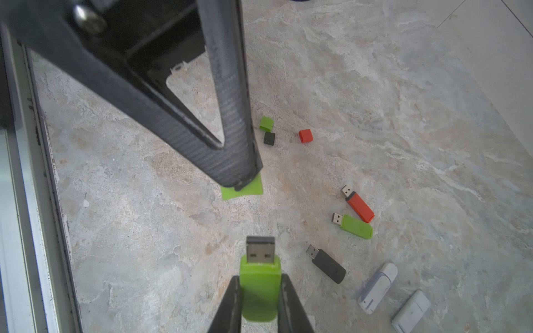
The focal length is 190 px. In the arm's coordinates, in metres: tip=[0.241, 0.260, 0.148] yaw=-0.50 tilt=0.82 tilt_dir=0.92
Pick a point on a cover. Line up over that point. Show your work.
Cover: pixel (244, 191)
Going straight down, the gripper lands at: (259, 283)
Error right in the image: about -0.012 m
Error up in the image: about 0.037 m
Image right, in the arm's axes = (cos(yaw), sin(yaw)) = (cos(-0.50), sin(-0.50)) = (0.878, -0.479)
Image up, in the arm's axes = (-sin(yaw), cos(yaw)) = (0.479, 0.878)
Move = error right * image right + error up * image up = -0.012 * (0.878, -0.479) + 0.037 * (0.479, 0.878) = (0.007, 0.038) m
New position = tip + move = (0.241, 0.260) + (0.007, 0.038) = (0.248, 0.298) m
Distance to move = sqrt(0.007^2 + 0.038^2) = 0.039 m
Lined up before moving (within 0.02 m)? 0.039 >= 0.02, so no
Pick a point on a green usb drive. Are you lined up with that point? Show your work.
Green usb drive: pixel (259, 288)
Going straight down, the gripper lands at: (259, 283)
Error right in the image: about -0.002 m
Error up in the image: about 0.000 m
Image right, in the arm's axes = (cos(yaw), sin(yaw)) = (cos(-0.50), sin(-0.50)) = (0.878, -0.479)
Image up, in the arm's axes = (-sin(yaw), cos(yaw)) = (0.479, 0.878)
Move = error right * image right + error up * image up = -0.002 * (0.878, -0.479) + 0.000 * (0.479, 0.878) = (-0.002, 0.001) m
New position = tip + move = (0.241, 0.260) + (-0.002, 0.001) = (0.239, 0.261) m
Distance to move = sqrt((-0.002)^2 + 0.001^2) = 0.002 m
Lined up (within 0.02 m)? 0.002 < 0.02, so yes
